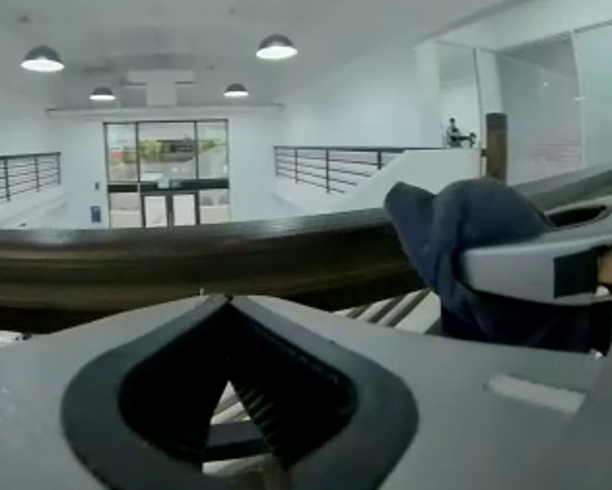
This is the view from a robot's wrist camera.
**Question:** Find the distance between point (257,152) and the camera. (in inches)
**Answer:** approximately 306.6 in

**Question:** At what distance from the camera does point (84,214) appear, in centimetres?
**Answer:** approximately 633.7 cm

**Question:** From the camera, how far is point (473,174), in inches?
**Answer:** approximately 96.3 in

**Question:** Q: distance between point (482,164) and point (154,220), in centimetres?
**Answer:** approximately 752.7 cm

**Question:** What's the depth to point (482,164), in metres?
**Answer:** approximately 2.486 m

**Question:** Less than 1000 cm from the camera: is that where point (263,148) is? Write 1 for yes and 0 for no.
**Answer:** 1

